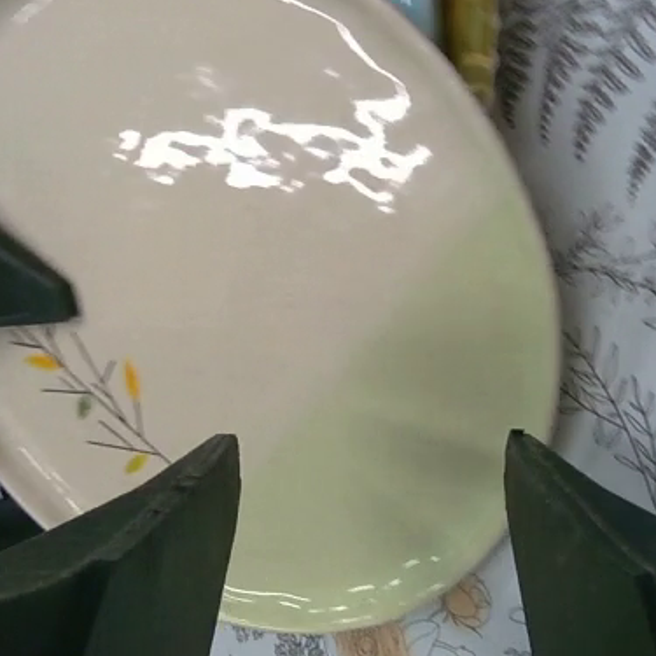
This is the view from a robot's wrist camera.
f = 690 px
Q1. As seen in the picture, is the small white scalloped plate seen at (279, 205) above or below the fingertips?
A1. Above

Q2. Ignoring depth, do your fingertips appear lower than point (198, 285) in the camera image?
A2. Yes

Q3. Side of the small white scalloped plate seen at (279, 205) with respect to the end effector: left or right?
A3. Left

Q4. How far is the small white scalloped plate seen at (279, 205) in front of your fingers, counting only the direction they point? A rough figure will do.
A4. About 6 cm

